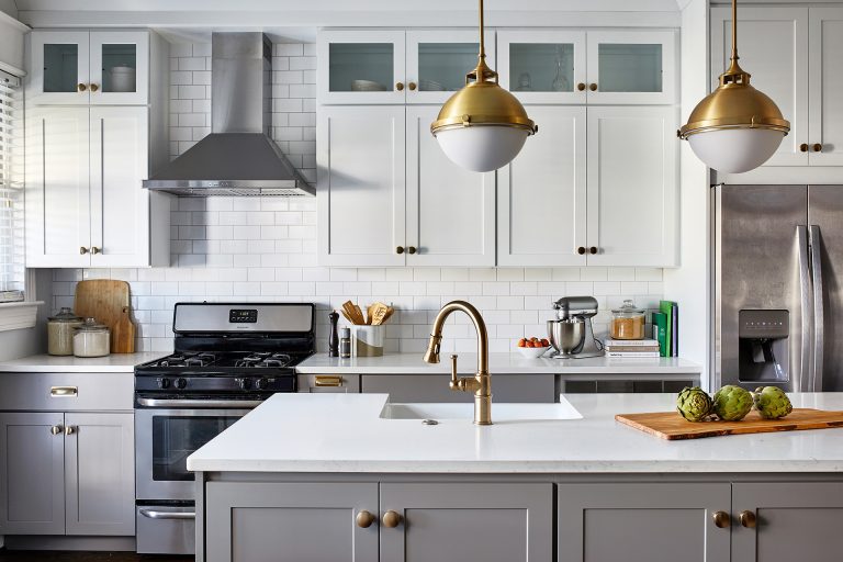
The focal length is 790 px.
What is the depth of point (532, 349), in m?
4.402
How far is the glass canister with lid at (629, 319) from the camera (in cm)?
456.6
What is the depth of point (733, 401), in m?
2.461
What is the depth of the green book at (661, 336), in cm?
452.7
